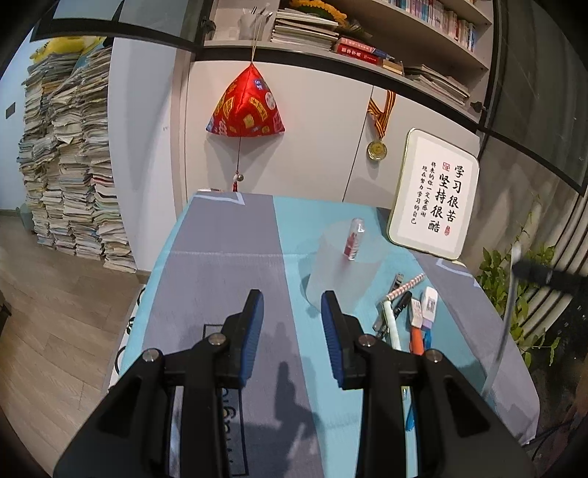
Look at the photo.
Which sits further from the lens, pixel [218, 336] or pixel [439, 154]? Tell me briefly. Pixel [439, 154] is farther.
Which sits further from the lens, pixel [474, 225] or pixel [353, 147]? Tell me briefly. Pixel [474, 225] is farther.
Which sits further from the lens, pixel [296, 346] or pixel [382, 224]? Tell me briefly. Pixel [382, 224] is farther.
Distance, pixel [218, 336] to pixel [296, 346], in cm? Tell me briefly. My estimate is 16.2 cm.
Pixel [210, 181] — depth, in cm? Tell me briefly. Somewhere near 65.4 cm.
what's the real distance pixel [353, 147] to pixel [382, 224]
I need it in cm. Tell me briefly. Looks like 29.5 cm.
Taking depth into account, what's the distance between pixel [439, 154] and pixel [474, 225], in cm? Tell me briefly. Somewhere around 64.8 cm.
